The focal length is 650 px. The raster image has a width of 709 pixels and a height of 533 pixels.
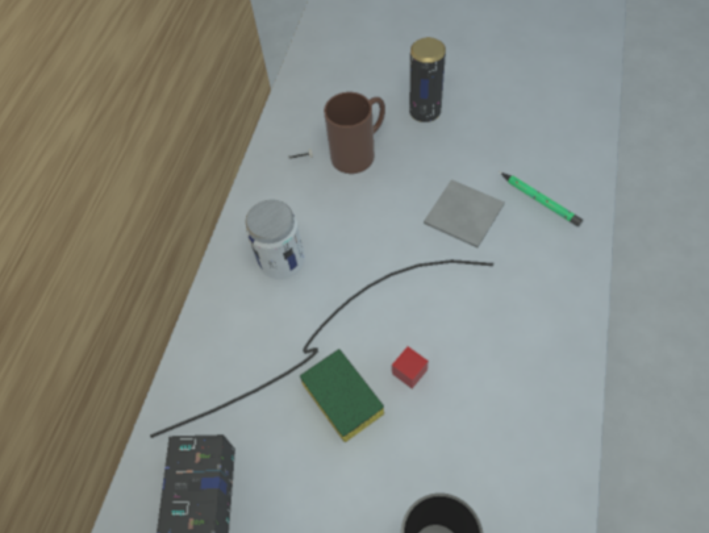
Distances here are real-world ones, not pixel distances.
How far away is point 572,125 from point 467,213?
0.249 metres

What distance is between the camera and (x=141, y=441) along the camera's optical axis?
82.3 centimetres

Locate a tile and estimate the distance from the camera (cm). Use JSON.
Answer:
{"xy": [463, 213], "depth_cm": 96.4}

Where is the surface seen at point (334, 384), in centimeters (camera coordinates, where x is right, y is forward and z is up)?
(-2.5, 81.3, -14.9)

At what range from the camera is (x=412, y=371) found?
2.669 feet

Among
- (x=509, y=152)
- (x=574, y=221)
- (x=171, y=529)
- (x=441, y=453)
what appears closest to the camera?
(x=171, y=529)

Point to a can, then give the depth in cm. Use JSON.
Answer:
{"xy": [426, 79], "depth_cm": 98.5}

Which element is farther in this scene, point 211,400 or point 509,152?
point 509,152

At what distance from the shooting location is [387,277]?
919mm

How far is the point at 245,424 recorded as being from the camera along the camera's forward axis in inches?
32.53

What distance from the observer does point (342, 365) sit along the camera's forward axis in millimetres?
826

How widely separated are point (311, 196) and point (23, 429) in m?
0.546

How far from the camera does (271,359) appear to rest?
2.854 feet

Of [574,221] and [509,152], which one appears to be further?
[509,152]

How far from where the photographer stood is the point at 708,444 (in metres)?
1.383

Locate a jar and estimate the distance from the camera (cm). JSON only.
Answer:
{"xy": [275, 238], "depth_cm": 84.5}

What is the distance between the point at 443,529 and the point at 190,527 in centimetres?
28.8

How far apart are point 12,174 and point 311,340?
0.442 metres

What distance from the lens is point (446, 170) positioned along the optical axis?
3.334 ft

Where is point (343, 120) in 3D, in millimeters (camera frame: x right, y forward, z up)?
(-16, 1016, 228)
